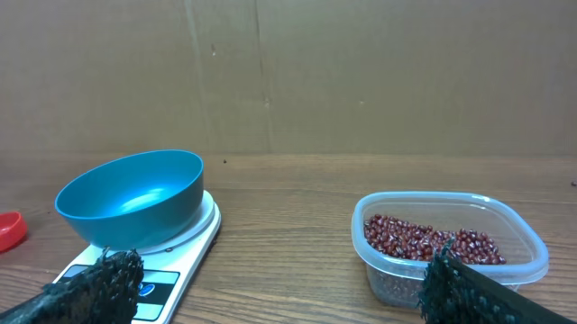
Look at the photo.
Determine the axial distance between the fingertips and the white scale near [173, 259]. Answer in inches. Estimated 7.4 in.
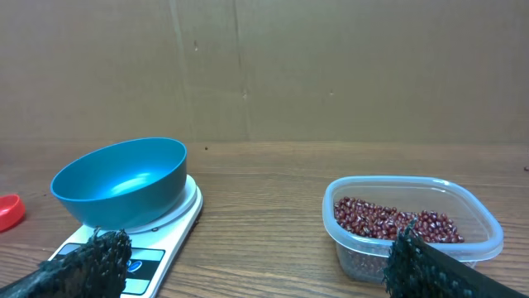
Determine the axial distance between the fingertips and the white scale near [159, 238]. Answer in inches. Estimated 7.4 in.
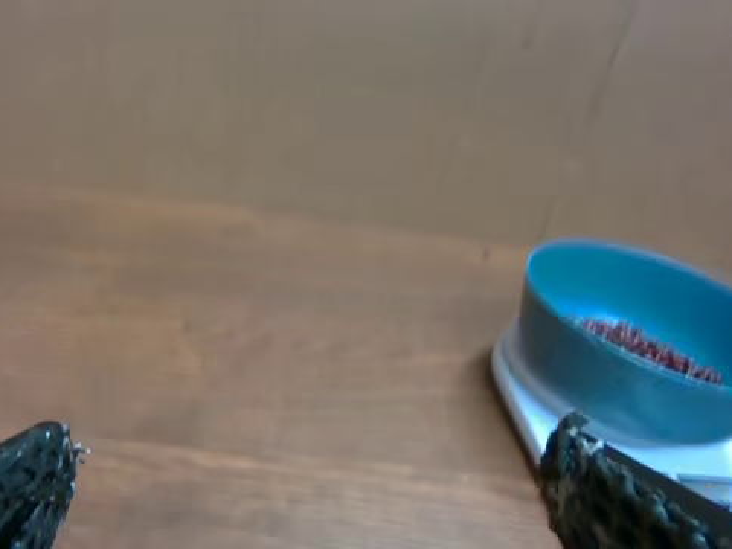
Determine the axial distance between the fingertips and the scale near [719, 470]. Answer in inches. Estimated 6.0 in.
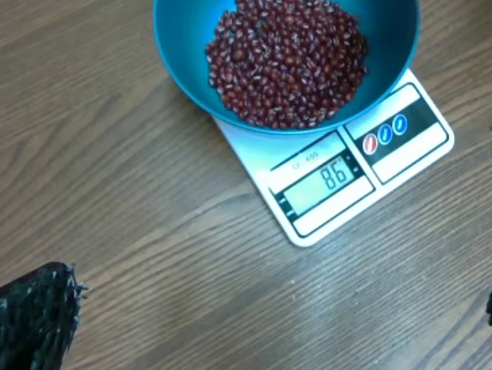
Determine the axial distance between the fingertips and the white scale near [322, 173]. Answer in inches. Estimated 8.4 in.
